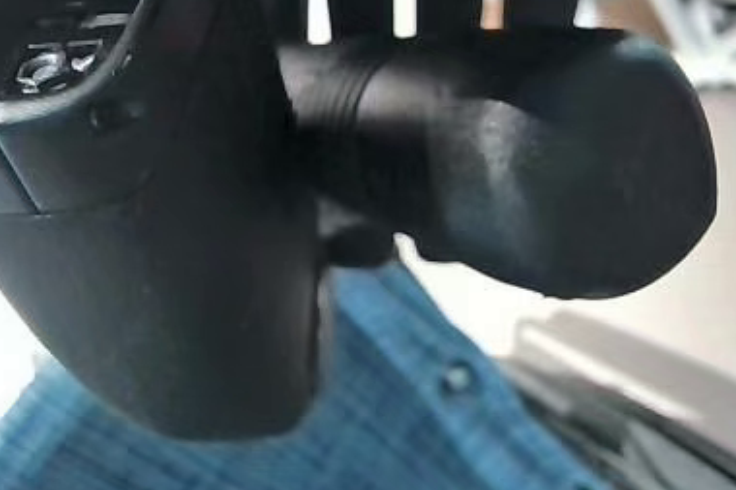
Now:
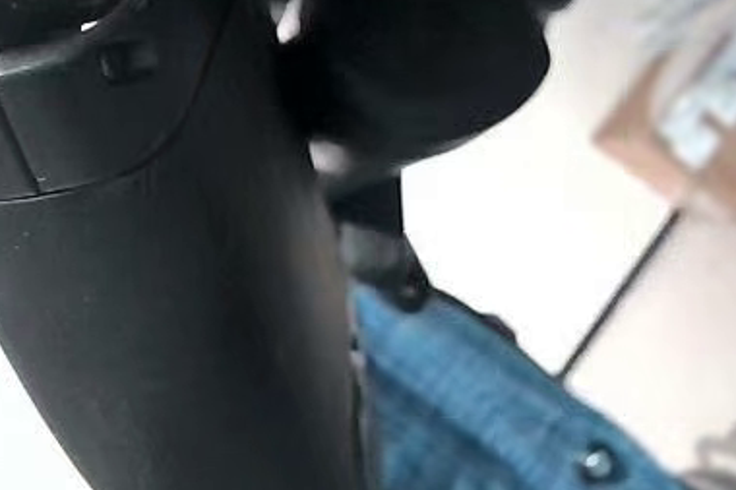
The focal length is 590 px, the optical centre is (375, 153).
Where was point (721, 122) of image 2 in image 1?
hidden
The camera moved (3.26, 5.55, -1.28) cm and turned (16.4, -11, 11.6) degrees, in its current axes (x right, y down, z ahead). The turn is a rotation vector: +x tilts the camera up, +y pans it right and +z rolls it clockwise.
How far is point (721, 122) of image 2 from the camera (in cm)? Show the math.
Match in image 1: hidden, so can't triangulate
Estimated depth ≈ 123.3 cm
